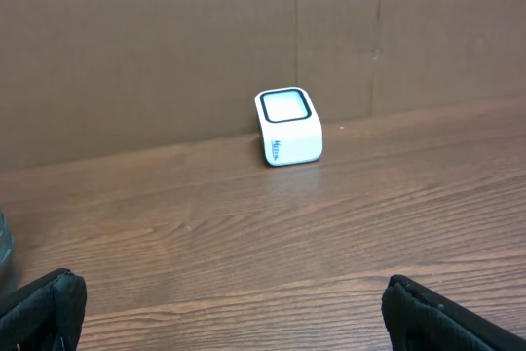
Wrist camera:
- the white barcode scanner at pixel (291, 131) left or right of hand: Right.
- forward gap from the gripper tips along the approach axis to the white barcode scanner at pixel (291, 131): 15.0 in.
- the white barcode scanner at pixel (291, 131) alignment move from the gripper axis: Right by 3.5 in and down by 2.9 in.
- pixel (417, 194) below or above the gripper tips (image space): Above.
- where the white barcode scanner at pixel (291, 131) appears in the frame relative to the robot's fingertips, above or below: Above.
